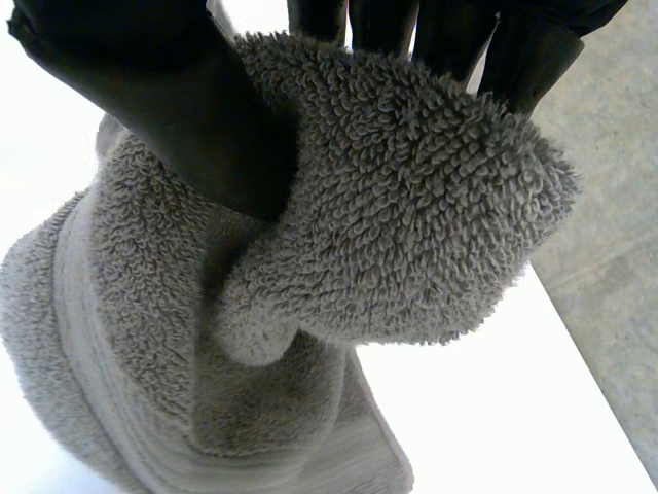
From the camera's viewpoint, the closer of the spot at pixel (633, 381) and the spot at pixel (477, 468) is the spot at pixel (477, 468).
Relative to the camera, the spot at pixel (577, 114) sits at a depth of 67.6 centimeters.
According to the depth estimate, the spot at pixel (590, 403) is 54.2 centimeters from the camera.
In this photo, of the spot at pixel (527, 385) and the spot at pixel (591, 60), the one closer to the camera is the spot at pixel (527, 385).
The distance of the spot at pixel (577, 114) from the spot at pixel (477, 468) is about 59.5 centimeters.
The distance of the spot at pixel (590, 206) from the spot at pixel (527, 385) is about 32.7 centimeters.
